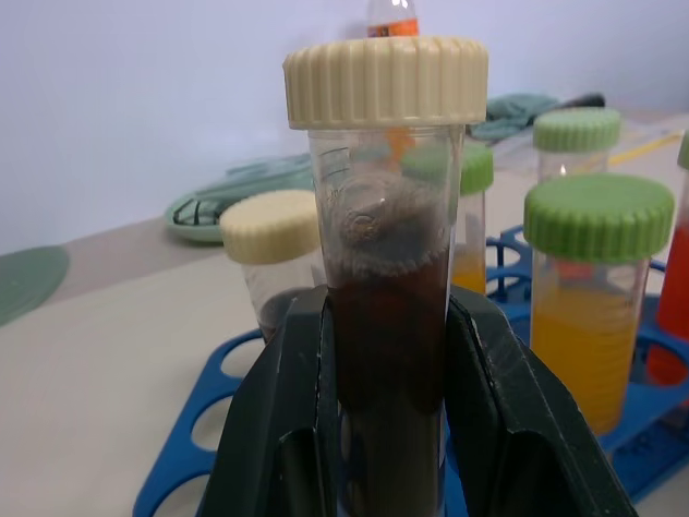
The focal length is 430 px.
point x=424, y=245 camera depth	3in
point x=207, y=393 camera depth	7in
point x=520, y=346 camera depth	3in
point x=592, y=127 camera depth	7in
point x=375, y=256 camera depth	3in
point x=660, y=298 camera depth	6in
